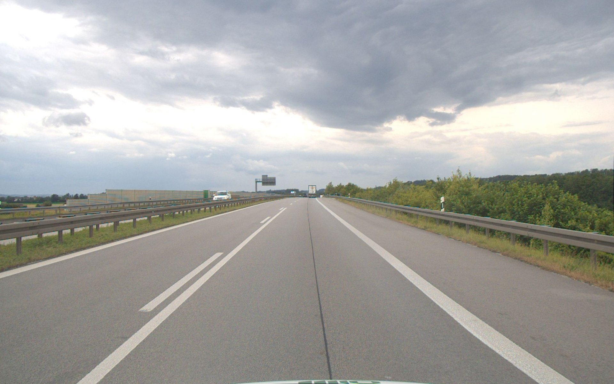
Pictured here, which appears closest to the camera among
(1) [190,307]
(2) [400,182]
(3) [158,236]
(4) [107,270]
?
(1) [190,307]

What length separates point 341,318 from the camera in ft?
20.6

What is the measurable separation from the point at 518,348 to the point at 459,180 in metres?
25.0

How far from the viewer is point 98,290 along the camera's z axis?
788cm

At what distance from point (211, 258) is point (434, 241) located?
7.40m

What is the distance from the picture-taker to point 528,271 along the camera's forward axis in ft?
33.0

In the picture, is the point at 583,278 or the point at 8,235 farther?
the point at 8,235

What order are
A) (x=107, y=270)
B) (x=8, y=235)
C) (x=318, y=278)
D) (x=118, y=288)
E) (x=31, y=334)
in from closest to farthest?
(x=31, y=334) → (x=118, y=288) → (x=318, y=278) → (x=107, y=270) → (x=8, y=235)

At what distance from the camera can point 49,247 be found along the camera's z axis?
1275 centimetres

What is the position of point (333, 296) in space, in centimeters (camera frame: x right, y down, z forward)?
(31, 150, 760)

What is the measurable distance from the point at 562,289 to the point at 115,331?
263 inches

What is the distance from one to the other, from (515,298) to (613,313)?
1.30m

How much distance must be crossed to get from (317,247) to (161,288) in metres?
6.55

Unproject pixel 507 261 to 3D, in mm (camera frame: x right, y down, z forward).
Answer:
(4340, 1546, 11460)

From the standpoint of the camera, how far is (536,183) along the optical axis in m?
22.2

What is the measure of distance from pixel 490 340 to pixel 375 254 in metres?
7.20

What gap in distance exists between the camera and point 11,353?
4784 millimetres

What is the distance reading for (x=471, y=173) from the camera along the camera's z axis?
3063 cm

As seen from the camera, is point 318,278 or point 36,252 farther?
point 36,252

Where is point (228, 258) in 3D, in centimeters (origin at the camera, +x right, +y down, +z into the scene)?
(-190, 149, 1172)

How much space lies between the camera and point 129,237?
652 inches

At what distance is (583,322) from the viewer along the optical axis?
6.18 metres

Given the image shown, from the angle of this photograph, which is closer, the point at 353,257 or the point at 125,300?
the point at 125,300
